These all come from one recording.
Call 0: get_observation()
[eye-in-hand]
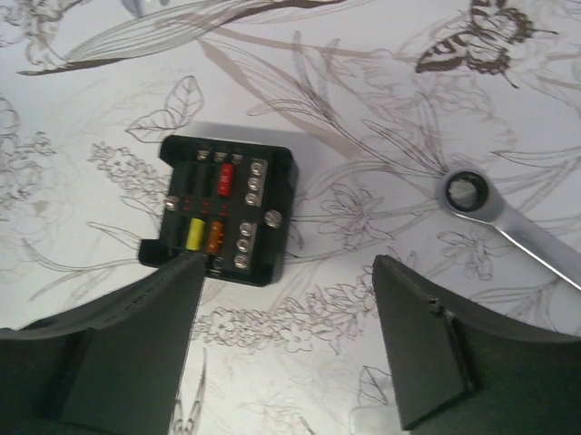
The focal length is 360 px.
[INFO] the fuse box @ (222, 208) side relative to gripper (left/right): Left
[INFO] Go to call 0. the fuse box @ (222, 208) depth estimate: 225 millimetres
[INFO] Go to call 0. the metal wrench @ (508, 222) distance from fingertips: 153 millimetres
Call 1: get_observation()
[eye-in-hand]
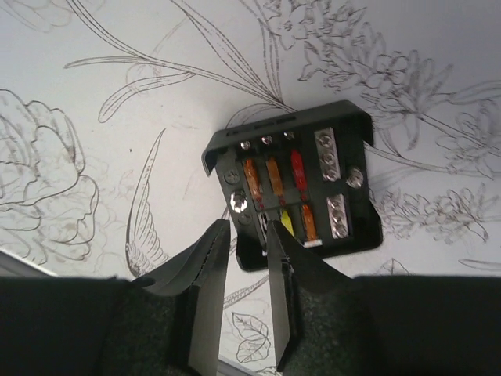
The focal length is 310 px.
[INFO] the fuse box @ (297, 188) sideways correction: 31 millimetres to the right
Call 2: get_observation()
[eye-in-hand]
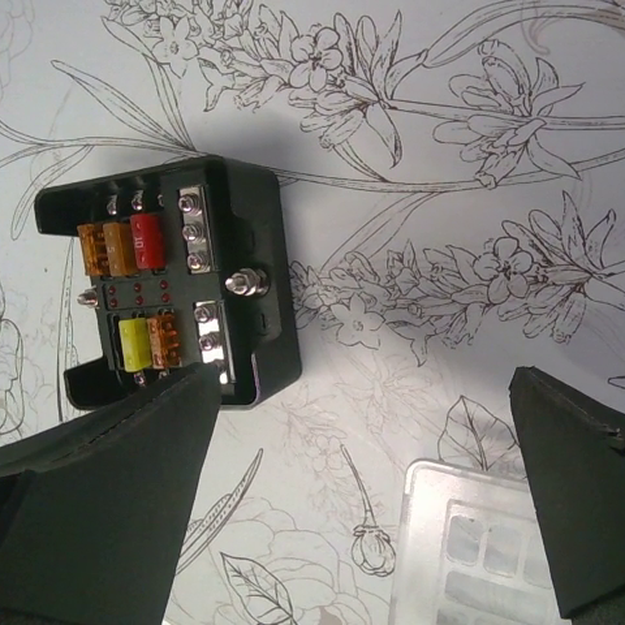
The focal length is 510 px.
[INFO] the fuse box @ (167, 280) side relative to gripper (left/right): Left
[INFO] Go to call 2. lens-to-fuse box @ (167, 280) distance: 186 millimetres
